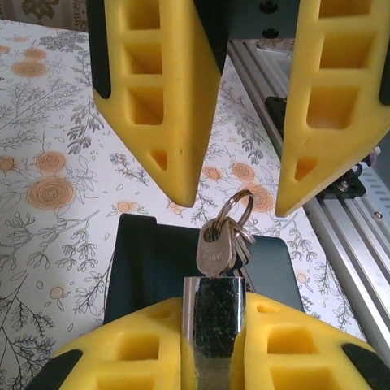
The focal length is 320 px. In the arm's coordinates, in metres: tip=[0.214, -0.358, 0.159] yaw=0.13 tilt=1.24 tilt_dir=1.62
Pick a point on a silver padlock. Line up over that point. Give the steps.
Silver padlock: pixel (218, 326)
Where the gripper would land: (211, 311)
Offset right in the image: about -0.003 m
Offset up in the image: about -0.013 m
Image right, in the arm's axes = (cos(yaw), sin(yaw)) = (cos(0.13), sin(0.13)) = (0.992, 0.130)
Image up, in the arm's axes = (-sin(yaw), cos(yaw)) = (-0.130, 0.992)
Move = offset right * image right + offset up * image up = -0.003 * (0.992, 0.130) + (-0.013) * (-0.130, 0.992) = (-0.001, -0.013) m
Goal = tip + move = (0.214, -0.358) + (-0.001, -0.013) = (0.213, -0.371) m
Distance to move = sqrt((-0.001)^2 + (-0.013)^2) = 0.013 m
Already lined up (within 0.02 m)? 0.013 < 0.02, so yes
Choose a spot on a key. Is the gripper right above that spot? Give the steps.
Key: pixel (218, 251)
Where the gripper would land: (211, 311)
Offset right in the image: about -0.001 m
Offset up in the image: about 0.008 m
Image right, in the arm's axes = (cos(yaw), sin(yaw)) = (cos(0.13), sin(0.13)) = (0.992, 0.130)
Image up, in the arm's axes = (-sin(yaw), cos(yaw)) = (-0.130, 0.992)
Move = offset right * image right + offset up * image up = -0.001 * (0.992, 0.130) + 0.008 * (-0.130, 0.992) = (-0.002, 0.008) m
Goal = tip + move = (0.214, -0.358) + (-0.002, 0.008) = (0.212, -0.350) m
Distance to move = sqrt((-0.002)^2 + 0.008^2) = 0.008 m
Lined up (within 0.02 m)? 0.008 < 0.02, so yes
